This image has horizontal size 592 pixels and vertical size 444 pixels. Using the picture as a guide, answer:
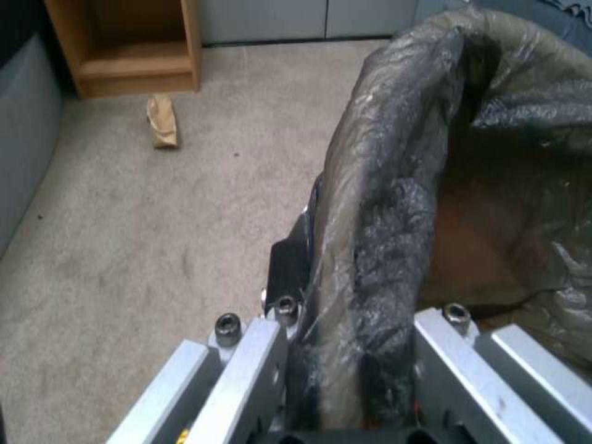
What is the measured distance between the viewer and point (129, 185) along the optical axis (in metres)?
0.863

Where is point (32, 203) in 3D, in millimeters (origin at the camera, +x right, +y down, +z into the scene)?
(-694, -43, 794)

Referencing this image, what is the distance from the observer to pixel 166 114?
997 mm

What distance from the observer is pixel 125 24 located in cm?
128.5

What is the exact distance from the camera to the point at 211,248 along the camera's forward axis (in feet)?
2.457

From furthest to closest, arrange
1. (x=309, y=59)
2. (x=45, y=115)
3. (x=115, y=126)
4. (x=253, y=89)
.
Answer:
1. (x=309, y=59)
2. (x=253, y=89)
3. (x=115, y=126)
4. (x=45, y=115)

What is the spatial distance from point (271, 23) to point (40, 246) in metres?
1.123

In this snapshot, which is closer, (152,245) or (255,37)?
(152,245)

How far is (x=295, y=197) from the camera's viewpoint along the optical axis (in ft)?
2.844

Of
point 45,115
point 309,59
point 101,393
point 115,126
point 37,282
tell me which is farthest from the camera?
point 309,59

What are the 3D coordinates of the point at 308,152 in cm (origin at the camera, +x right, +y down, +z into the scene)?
(3.3, -17.8, 100.0)

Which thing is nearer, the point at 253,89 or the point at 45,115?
the point at 45,115

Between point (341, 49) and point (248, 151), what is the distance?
2.605 feet

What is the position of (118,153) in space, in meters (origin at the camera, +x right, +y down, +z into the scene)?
(-0.552, -0.165, 0.939)

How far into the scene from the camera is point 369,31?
4.984 feet

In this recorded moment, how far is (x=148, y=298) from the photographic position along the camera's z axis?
0.664 metres

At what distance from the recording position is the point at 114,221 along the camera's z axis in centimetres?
78.5

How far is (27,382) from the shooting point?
1.807 feet

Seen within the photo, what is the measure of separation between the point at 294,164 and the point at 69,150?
688 millimetres

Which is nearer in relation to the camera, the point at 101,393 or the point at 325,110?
the point at 101,393

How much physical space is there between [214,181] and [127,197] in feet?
0.769

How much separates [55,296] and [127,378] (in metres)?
0.244

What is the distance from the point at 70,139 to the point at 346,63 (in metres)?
1.097
